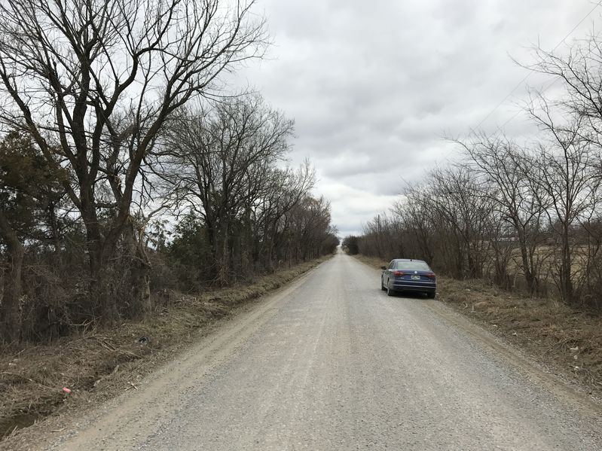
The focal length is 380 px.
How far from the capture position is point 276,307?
1308 centimetres

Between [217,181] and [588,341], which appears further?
[217,181]

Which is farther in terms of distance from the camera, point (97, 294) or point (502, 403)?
point (97, 294)

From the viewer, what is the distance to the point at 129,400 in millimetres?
4805

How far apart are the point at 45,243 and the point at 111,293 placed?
233 cm

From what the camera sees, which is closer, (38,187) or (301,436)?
(301,436)

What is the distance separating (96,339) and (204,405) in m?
4.12

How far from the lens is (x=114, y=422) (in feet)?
13.6

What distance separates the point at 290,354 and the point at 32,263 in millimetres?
6089

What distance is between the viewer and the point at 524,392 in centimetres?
489

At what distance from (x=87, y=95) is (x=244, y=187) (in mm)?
13309

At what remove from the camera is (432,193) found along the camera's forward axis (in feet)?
73.8

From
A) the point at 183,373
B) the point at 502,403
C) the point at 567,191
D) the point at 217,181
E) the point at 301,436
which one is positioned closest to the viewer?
the point at 301,436

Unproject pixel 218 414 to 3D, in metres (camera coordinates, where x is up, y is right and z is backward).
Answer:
(-2.09, -0.91, -4.20)

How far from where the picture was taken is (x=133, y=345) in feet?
24.3

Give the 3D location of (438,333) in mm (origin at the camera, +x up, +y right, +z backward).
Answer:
(-2420, 3076, -8484)

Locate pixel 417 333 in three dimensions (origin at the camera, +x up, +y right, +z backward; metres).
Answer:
(-2.40, 2.57, -8.41)

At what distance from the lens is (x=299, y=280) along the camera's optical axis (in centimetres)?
2692

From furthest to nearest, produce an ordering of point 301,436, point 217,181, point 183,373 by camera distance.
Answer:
point 217,181
point 183,373
point 301,436

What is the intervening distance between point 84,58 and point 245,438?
27.3 feet

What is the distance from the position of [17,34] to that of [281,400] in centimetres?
835

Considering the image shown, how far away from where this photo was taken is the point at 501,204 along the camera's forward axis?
15859 millimetres

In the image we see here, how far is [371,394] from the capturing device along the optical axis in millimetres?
4703
